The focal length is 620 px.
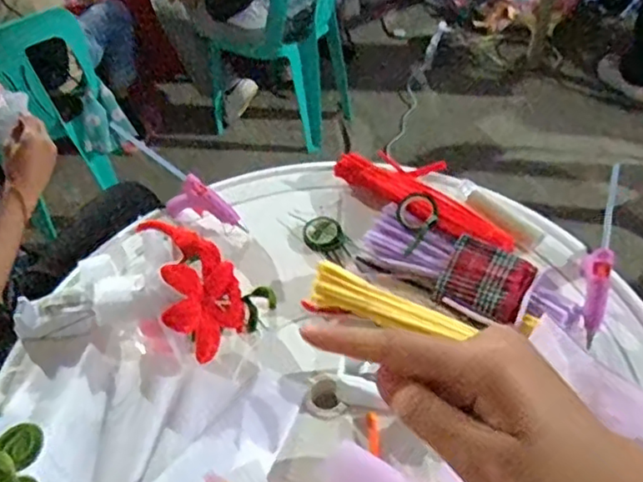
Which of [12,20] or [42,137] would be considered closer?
[42,137]

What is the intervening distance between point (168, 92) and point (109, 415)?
1705 millimetres

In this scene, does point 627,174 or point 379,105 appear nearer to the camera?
point 627,174

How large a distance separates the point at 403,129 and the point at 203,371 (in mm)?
1536

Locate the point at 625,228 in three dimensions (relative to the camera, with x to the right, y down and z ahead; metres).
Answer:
(0.869, -0.035, 1.832)

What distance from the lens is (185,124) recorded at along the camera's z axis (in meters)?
2.294

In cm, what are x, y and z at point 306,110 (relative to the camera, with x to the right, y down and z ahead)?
(-5.1, -43.6, 208.3)

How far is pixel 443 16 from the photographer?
260.1cm

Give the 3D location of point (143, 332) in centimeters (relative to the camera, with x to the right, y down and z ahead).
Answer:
(-23.3, 11.9, 80.5)

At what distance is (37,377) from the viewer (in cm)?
79.8

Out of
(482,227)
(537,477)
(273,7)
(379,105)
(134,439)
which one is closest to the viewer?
(537,477)

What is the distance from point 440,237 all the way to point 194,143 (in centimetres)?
157.8

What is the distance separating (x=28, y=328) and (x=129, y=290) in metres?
0.168

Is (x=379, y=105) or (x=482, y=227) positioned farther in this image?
(x=379, y=105)

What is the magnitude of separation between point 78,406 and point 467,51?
212.3cm

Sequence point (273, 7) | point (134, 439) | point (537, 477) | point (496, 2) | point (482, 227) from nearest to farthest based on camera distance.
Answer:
1. point (537, 477)
2. point (134, 439)
3. point (482, 227)
4. point (273, 7)
5. point (496, 2)

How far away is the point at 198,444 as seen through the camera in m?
0.719

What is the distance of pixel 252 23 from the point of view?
1850mm

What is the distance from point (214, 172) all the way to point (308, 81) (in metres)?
0.531

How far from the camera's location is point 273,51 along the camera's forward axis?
1.927 metres

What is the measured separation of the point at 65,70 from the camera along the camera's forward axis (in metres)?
1.651

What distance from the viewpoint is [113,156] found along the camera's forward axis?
1.791m

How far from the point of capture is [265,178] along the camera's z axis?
1058mm
